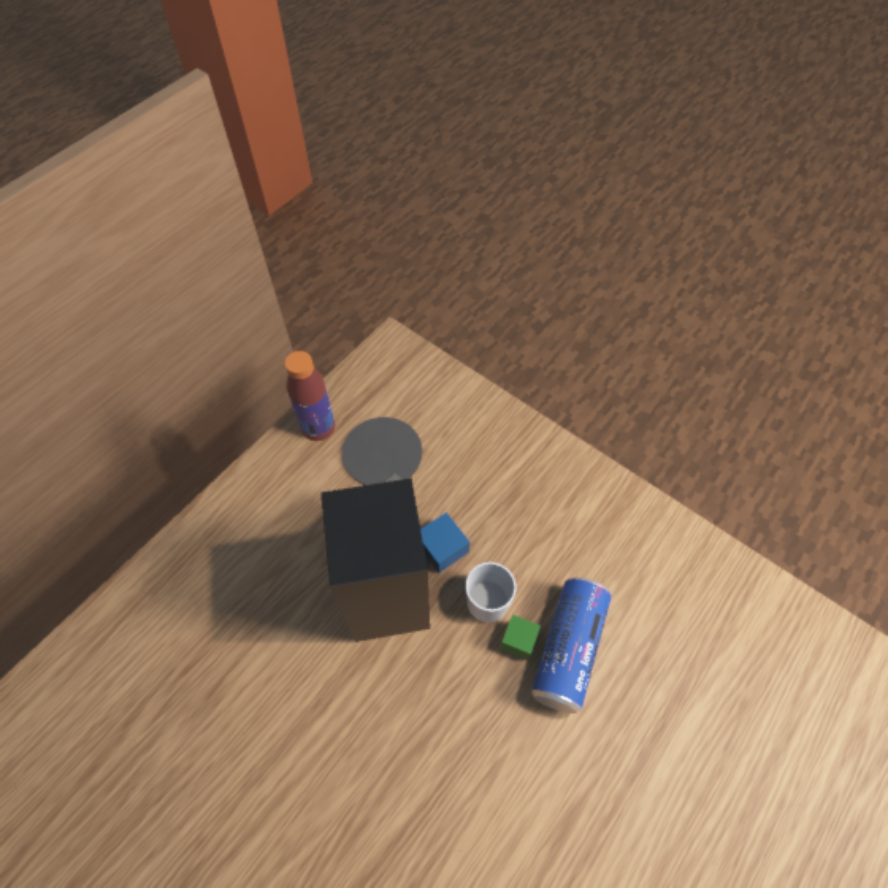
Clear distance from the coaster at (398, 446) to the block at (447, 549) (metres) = 0.076
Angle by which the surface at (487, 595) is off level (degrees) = 0
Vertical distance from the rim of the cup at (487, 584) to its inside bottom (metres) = 0.054
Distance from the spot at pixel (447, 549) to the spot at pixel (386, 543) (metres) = 0.186
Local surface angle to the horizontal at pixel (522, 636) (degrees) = 0
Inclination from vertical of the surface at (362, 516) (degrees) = 90
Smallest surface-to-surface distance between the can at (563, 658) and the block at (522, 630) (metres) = 0.011
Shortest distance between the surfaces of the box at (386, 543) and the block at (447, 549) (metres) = 0.006
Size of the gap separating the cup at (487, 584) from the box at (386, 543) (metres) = 0.043
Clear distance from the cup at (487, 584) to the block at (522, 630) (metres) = 0.008
